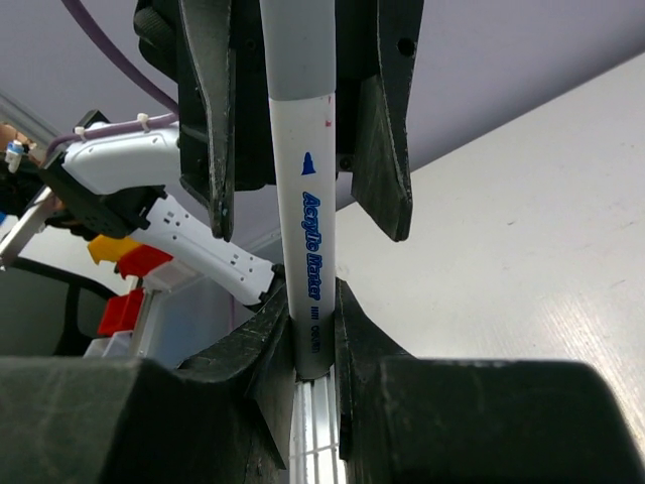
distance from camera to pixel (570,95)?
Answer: I'd say 68 centimeters.
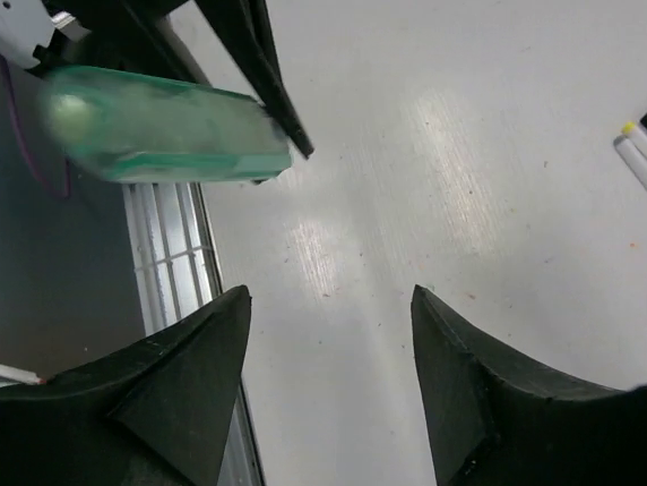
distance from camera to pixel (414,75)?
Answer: I'd say 48 centimeters.
